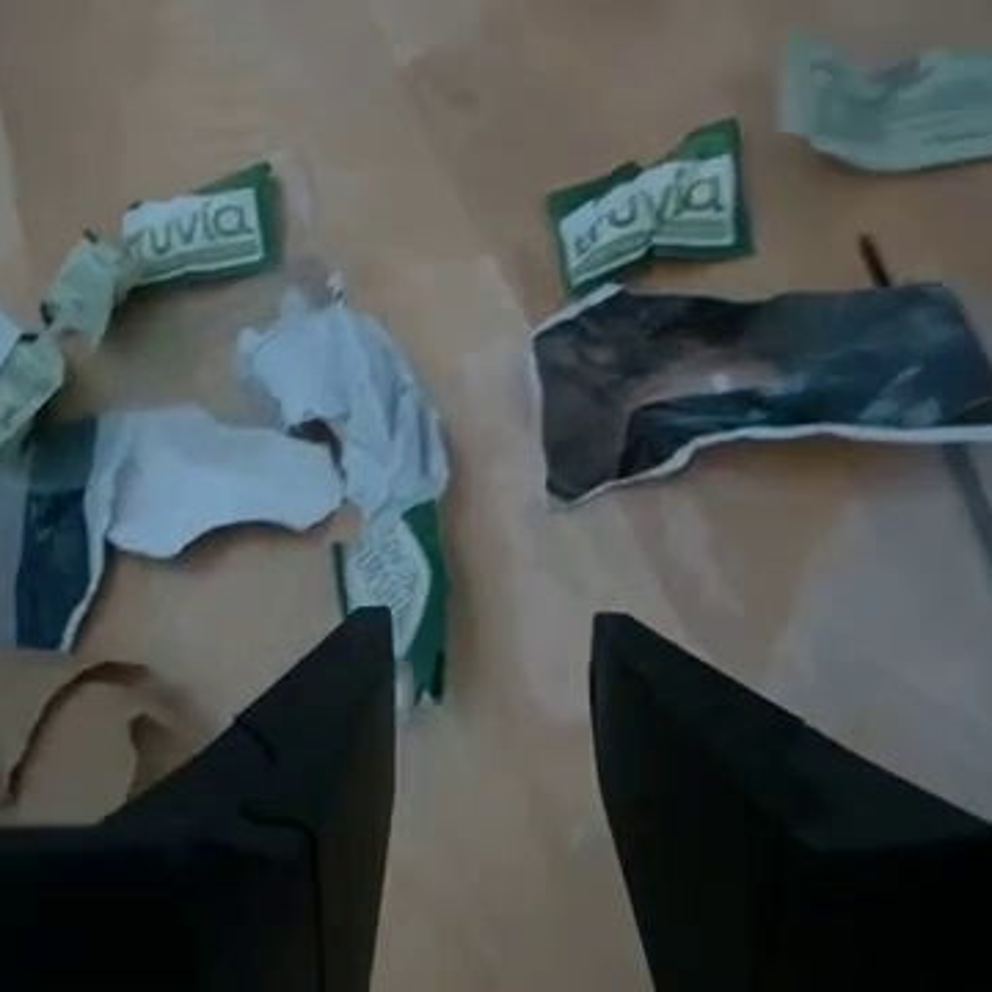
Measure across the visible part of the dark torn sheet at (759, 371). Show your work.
Actual span ≈ 9.4 cm
Opposite edges: (538, 403), (980, 340)
Apparent span = √((980 − 538)² + (403 − 340)²) = 446 px
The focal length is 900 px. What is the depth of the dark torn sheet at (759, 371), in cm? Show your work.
Depth = focal length × actual span ÷ apparent span = 900 × 9.4 ÷ 446 = 19.0 cm
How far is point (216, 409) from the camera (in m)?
0.24
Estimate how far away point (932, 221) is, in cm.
20.4
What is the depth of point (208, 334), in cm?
25.4
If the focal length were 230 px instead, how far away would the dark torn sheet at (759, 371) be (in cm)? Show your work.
Depth = focal length × actual span ÷ apparent span = 230 × 9.4 ÷ 446 = 4.8 cm
